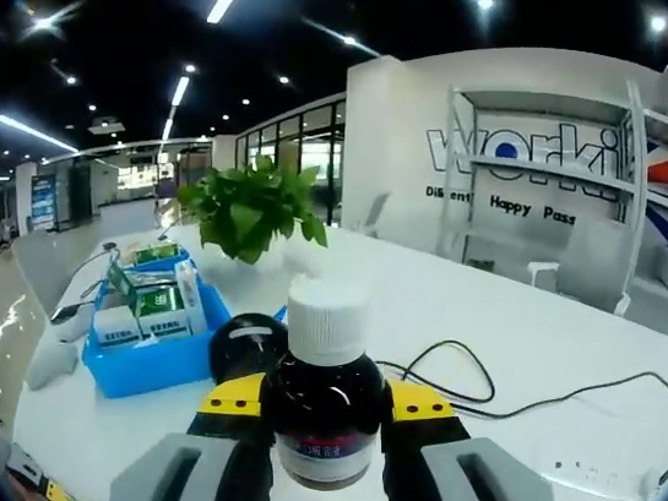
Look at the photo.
> I'd like the distance from the camera to the point at 471,252. Use centimeters.
221.3
> Tell me which of the point at 489,169 and the point at 459,297 sits nearer to the lens.
point at 459,297
> For the point at 398,101 and the point at 459,311, how much farther from the camera is the first in centimeters?
205.9
> For my depth test, please say which of the point at 314,436 and the point at 265,246 is the farther object.
point at 265,246
